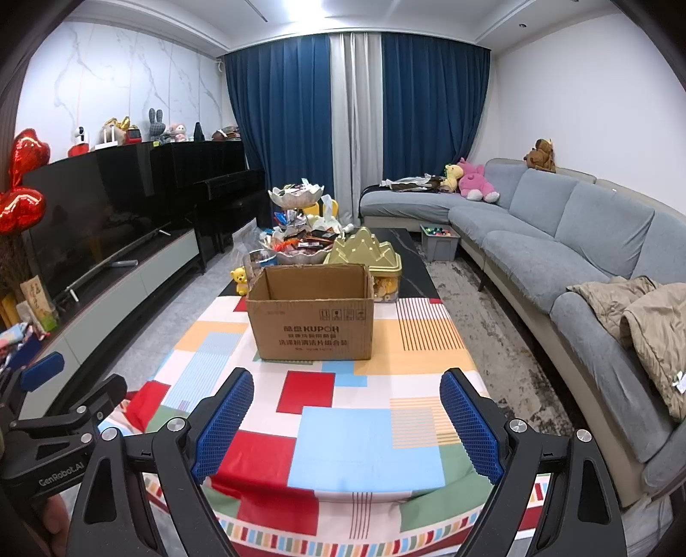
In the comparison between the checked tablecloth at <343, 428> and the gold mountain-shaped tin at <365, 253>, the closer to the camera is the checked tablecloth.
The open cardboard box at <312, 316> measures 23cm across.
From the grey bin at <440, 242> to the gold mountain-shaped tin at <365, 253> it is 140cm.
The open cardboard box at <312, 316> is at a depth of 47cm.
